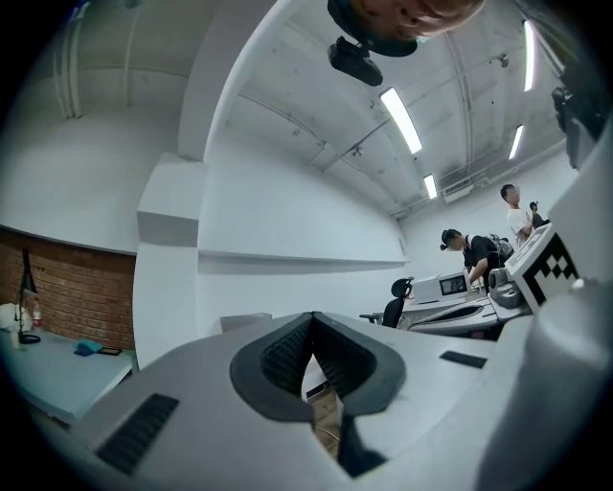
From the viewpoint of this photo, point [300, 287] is 1.5 m away.
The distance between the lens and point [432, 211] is 3.8 m.
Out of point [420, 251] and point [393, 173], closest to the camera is point [393, 173].
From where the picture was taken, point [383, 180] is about 3.0 m away.
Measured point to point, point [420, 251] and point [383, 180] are 2.7 m apart.
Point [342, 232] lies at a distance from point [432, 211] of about 4.0 m.
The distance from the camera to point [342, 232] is 2.1 m.
